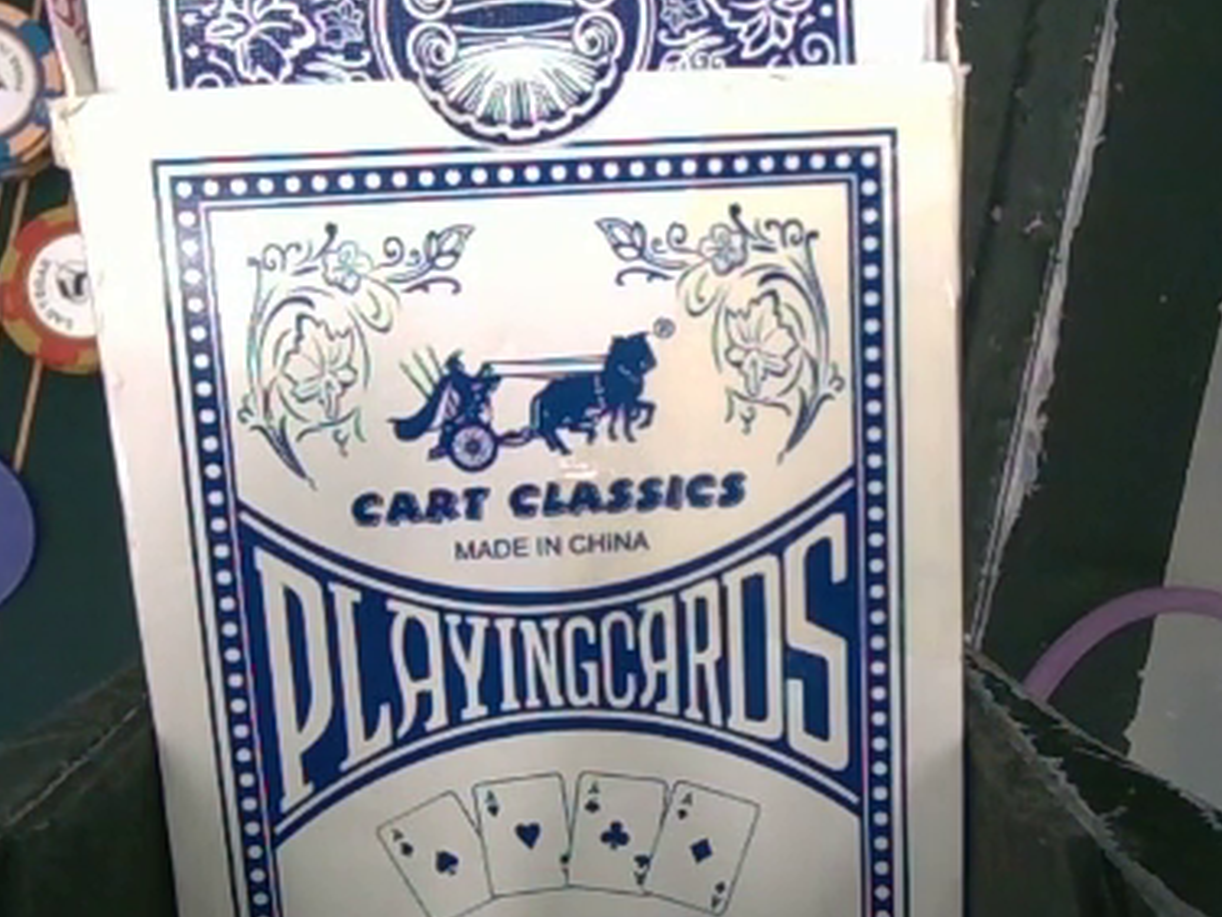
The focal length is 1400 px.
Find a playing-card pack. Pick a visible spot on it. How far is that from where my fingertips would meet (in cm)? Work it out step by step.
Where the fingertips would meet: at (580, 645), depth ≈ 14.8 cm
Playing-card pack: at (534, 388), depth ≈ 10.4 cm
Ahead = object depth - fingertip depth = 10.4 - 14.8 = -4.4 cm
Right of the fingertips ≈ -0.1 cm
Down from the fingertips ≈ -2.6 cm
Straight-line distance = √(ahead² + right² + down²) = √((-4.4)² + (-0.1)² + (-2.6)²) = 5.1 cm
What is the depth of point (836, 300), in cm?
10.3
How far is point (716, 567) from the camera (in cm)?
10.5
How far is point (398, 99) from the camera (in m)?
0.102
